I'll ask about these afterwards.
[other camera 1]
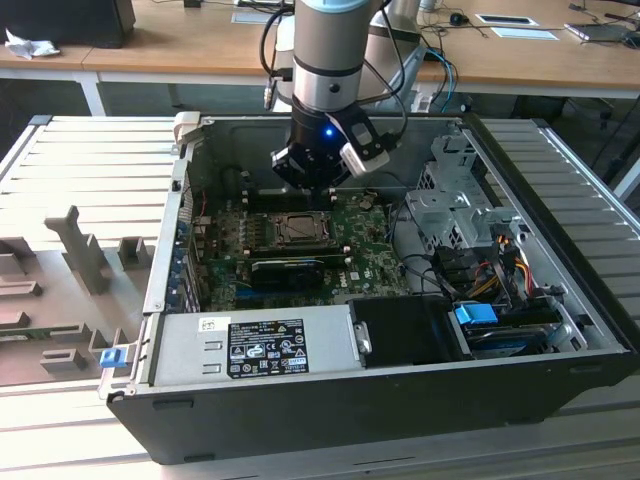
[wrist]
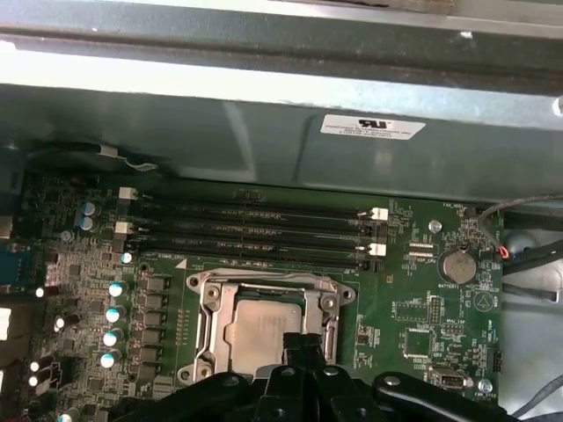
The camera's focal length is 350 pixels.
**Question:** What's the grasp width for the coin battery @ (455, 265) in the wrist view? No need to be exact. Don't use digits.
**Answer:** Two centimetres.

